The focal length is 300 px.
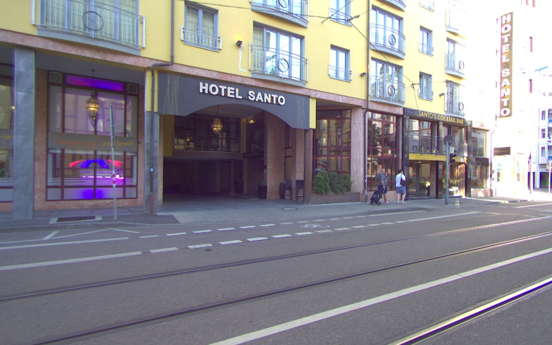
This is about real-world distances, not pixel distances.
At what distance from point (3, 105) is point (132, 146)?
9496 mm

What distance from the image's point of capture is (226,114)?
1817cm

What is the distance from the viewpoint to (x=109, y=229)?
909 cm

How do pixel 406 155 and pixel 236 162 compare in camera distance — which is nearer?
pixel 406 155

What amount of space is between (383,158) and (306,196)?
7179mm

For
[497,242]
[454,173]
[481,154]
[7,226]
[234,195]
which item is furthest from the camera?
[454,173]

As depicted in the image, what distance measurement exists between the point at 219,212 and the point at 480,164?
21.7m

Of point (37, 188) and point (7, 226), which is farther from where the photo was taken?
point (37, 188)

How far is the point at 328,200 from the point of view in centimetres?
1481

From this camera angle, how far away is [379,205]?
48.8ft

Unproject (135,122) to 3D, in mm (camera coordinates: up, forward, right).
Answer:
(2092, 13092, -6077)

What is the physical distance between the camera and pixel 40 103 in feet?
37.3

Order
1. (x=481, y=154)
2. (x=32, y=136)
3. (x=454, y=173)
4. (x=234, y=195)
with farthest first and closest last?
(x=454, y=173)
(x=481, y=154)
(x=234, y=195)
(x=32, y=136)

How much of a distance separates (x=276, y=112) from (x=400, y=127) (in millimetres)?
8509

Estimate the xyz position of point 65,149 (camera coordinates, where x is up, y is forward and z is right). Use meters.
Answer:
(0.85, 11.78, -8.14)

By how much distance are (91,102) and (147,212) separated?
445 cm

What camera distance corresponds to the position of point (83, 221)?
9.78 meters

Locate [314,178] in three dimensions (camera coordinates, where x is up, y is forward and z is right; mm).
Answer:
(-297, 14627, 1867)

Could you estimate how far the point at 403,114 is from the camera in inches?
692

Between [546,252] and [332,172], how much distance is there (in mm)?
10705

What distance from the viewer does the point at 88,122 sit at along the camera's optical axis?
40.1ft

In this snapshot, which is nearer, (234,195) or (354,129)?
(354,129)

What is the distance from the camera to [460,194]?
69.8ft
